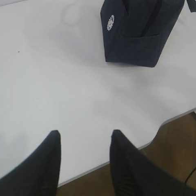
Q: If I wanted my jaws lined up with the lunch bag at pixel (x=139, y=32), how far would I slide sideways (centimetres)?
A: 11.1 cm to the right
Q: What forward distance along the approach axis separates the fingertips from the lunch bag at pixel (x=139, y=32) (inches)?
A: 12.6 in
